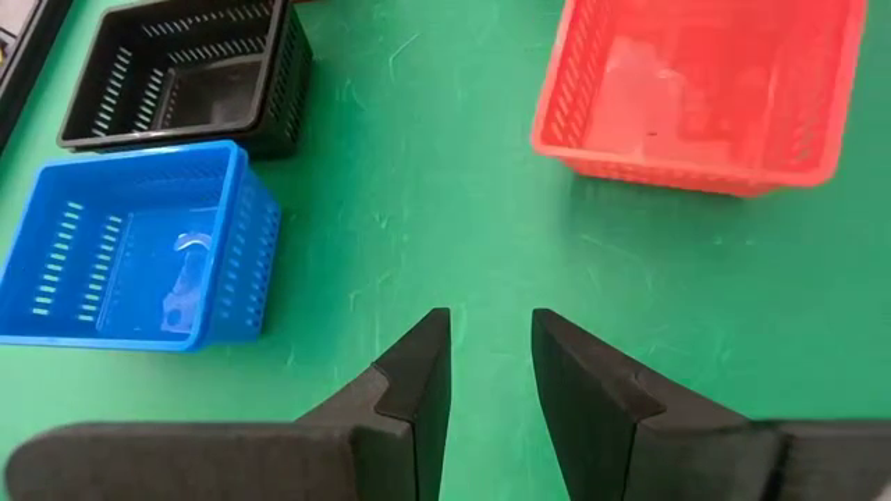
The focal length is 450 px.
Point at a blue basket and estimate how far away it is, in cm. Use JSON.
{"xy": [141, 262], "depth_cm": 31.2}
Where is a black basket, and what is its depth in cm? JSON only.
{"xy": [196, 71], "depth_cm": 35.4}
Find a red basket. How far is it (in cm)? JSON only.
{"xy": [698, 91], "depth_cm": 24.7}
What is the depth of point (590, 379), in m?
0.070
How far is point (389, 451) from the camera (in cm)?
4.6
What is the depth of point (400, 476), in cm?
5.2
